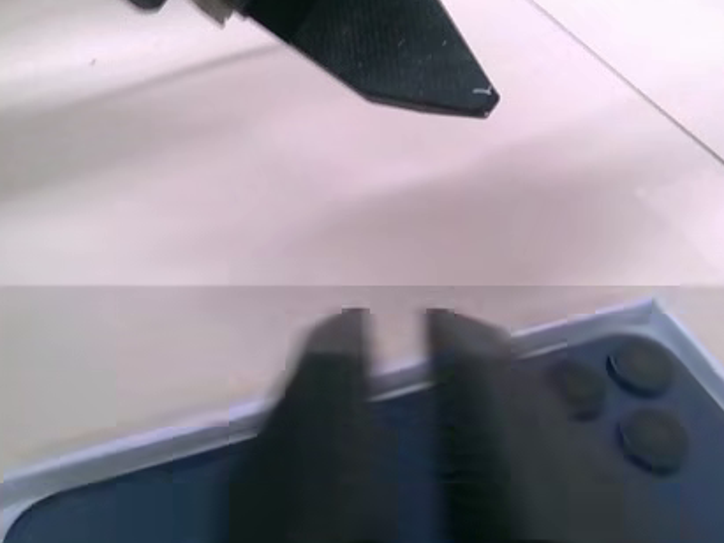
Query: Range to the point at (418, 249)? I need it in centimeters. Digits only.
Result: 22.8
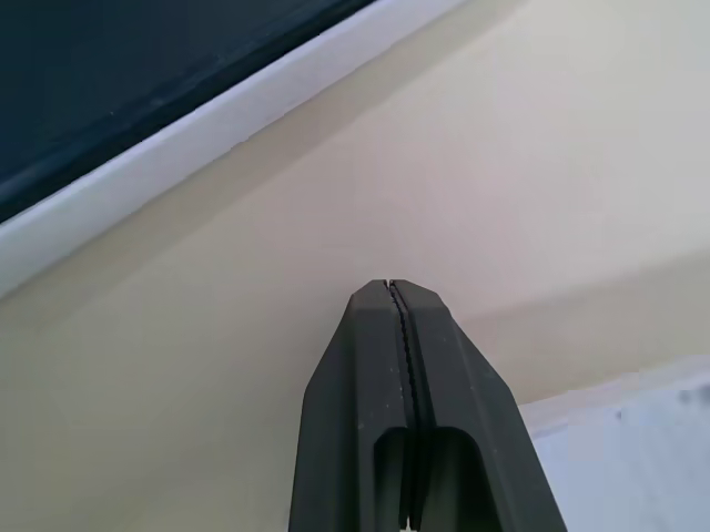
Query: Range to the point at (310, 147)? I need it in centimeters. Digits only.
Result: 11.1
